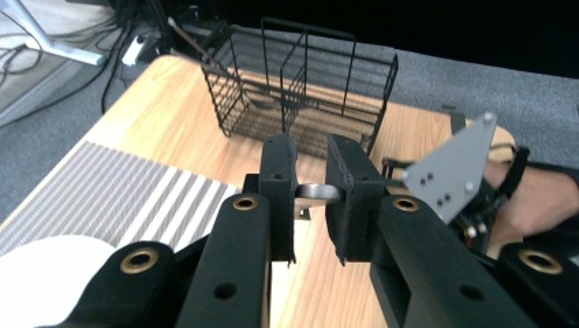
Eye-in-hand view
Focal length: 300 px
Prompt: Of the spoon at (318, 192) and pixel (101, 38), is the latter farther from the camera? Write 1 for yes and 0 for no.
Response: 1

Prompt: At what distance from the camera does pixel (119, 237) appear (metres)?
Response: 0.352

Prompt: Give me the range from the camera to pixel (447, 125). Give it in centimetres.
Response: 43.1

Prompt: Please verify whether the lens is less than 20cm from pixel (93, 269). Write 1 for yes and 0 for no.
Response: 0

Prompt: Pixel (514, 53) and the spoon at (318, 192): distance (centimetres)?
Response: 138.3

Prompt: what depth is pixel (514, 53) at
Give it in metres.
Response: 1.108

